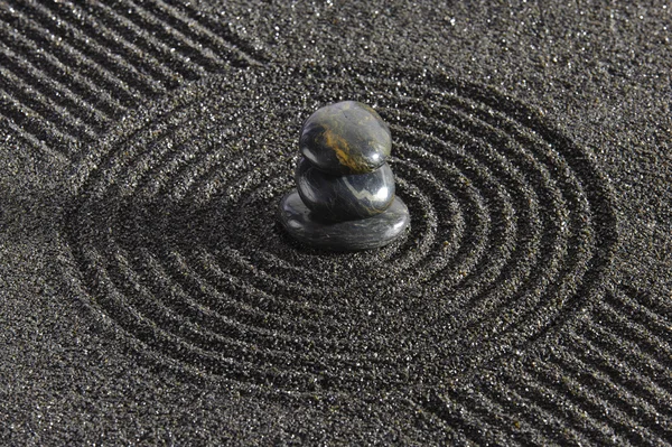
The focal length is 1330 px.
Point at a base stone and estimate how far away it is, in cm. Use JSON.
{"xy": [344, 229], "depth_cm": 63.3}
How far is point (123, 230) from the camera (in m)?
0.652
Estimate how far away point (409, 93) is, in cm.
71.5
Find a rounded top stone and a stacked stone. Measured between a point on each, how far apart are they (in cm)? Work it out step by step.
Rounded top stone: pixel (346, 139), depth: about 59.9 cm
Stacked stone: pixel (344, 182), depth: about 61.7 cm
Gap in the image plane: about 1.9 cm
Depth gap = 61.7 - 59.9 = 1.8 cm
Total distance = sqrt(gap in the image plane^2 + depth gap^2) = sqrt(1.9^2 + 1.8^2) = 2.6 cm
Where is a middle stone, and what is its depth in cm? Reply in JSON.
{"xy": [345, 192], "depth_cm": 61.7}
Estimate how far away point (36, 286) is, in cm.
62.4
